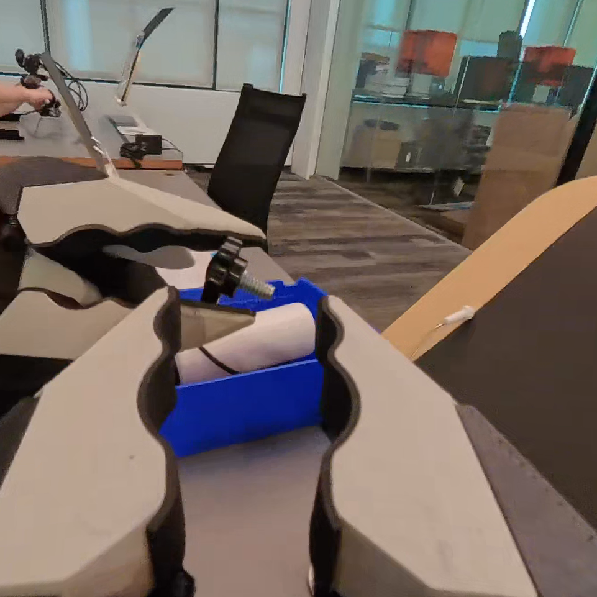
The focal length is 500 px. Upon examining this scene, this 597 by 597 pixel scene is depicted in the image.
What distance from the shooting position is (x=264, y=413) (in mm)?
528

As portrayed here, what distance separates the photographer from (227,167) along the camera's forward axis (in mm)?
1886

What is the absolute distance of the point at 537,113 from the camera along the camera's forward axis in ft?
10.746

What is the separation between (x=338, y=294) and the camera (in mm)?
2778

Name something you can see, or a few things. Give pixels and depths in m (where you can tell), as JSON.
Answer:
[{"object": "knob", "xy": [227, 263], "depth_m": 0.162}, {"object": "blue bin", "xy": [245, 402], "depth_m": 0.500}, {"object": "white roll", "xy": [251, 341]}]

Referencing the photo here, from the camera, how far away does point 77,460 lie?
0.244ft

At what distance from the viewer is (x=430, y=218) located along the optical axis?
172.10 inches

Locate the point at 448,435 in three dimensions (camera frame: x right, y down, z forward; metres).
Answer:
(0.025, 0.024, 0.087)

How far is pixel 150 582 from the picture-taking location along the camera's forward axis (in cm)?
6.7

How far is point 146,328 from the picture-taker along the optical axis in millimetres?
110
